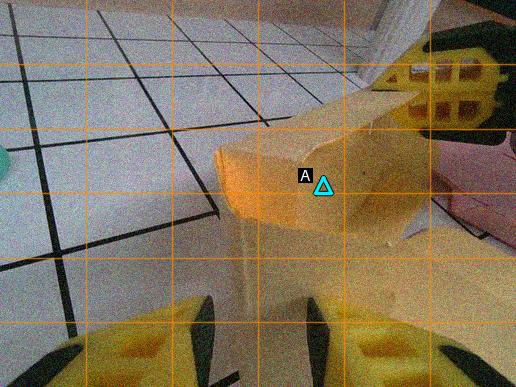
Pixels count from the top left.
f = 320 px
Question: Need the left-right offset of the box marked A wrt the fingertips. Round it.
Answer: Right by 4 centimeters.

